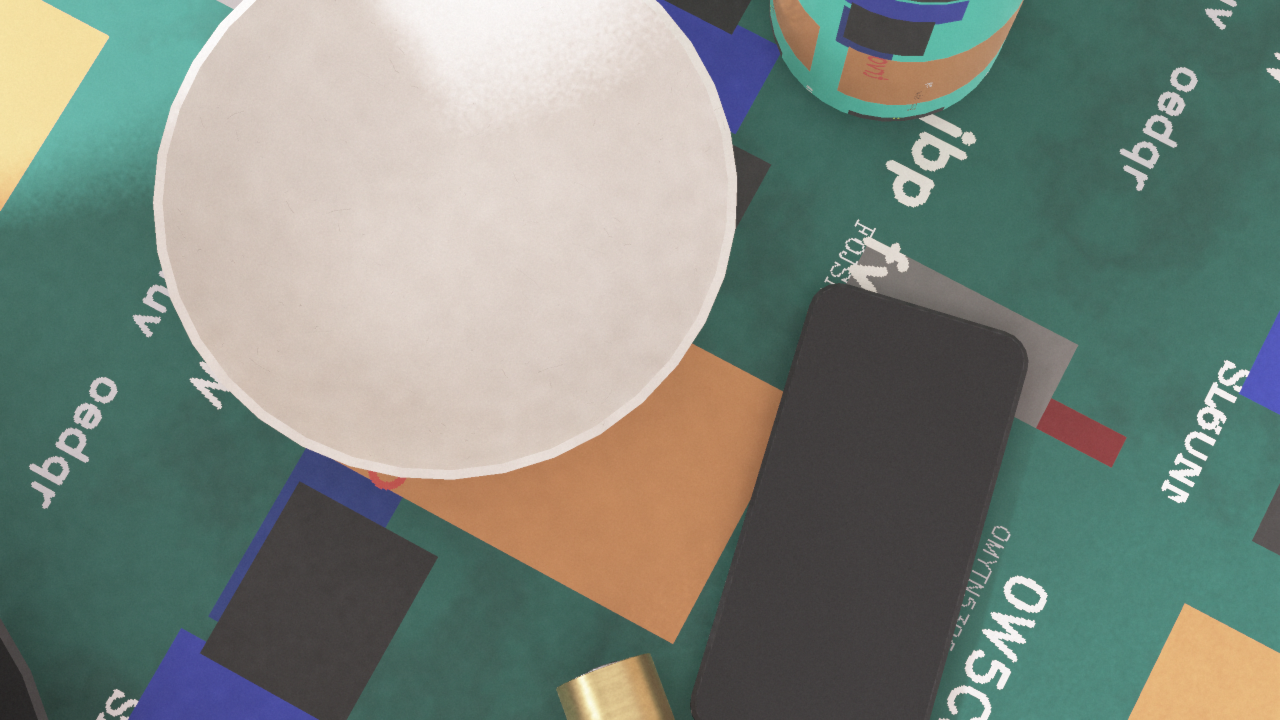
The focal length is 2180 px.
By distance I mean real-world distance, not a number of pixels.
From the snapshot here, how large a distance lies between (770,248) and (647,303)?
0.06 m

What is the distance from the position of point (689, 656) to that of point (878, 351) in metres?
0.12

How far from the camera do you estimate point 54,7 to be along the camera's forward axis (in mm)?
780

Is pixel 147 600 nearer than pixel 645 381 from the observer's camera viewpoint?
No

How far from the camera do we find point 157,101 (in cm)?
77.2

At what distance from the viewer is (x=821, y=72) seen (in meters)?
0.74

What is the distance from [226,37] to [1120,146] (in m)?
0.31

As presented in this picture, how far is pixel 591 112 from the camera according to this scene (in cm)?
75.4

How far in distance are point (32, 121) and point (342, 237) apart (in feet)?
0.39

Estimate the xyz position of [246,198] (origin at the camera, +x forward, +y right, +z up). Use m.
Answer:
(0.738, -0.133, 0.055)

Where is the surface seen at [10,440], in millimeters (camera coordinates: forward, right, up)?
(747, -216, -28)

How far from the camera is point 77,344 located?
2.474 feet

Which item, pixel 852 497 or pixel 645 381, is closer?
pixel 645 381

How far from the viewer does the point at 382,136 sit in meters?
0.76

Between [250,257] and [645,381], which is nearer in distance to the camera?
[645,381]

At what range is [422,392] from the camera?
0.74m

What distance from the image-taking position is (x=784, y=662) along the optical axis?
0.72 metres
